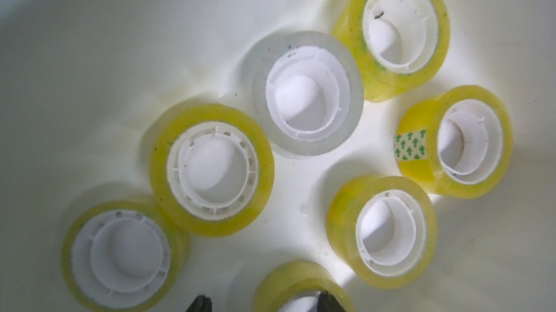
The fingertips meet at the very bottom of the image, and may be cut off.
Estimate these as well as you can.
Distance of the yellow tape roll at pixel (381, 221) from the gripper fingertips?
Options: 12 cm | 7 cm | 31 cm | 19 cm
7 cm
